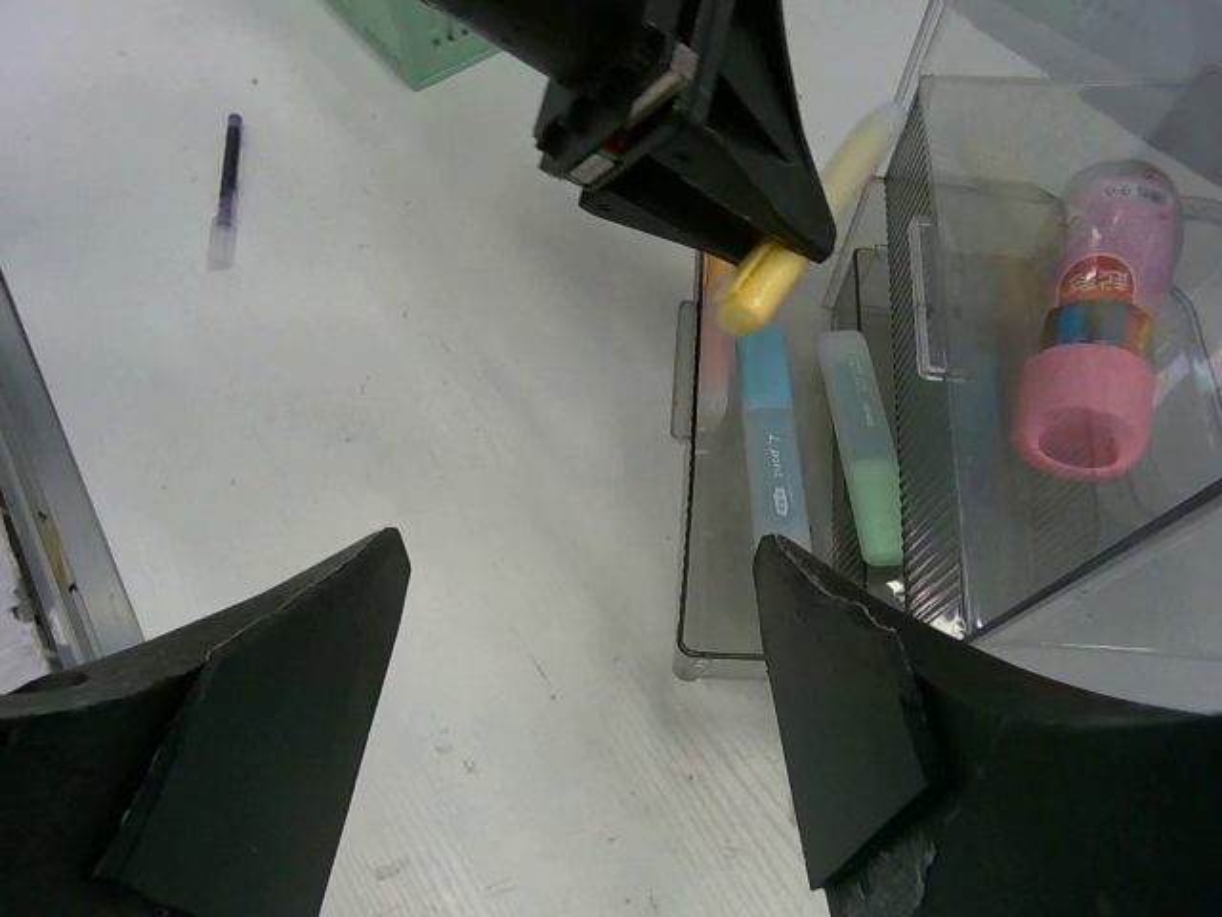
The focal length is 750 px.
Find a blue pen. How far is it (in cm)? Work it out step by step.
Location: (774, 467)
Endpoints: (748, 443), (795, 437)
Size in pixels = √((795 − 748)² + (443 − 437)²) = 47 px
True size ≈ 2.1 cm
Distance from the camera = focal length × true size ÷ size in pixels = 750 × 2.1 ÷ 47 = 33.5 cm
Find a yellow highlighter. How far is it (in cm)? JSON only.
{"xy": [770, 272], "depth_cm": 26.6}
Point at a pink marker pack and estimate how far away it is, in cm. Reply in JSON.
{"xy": [1083, 409], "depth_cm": 24.8}
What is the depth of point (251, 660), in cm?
8.8
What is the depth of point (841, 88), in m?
0.54
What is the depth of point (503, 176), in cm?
50.9
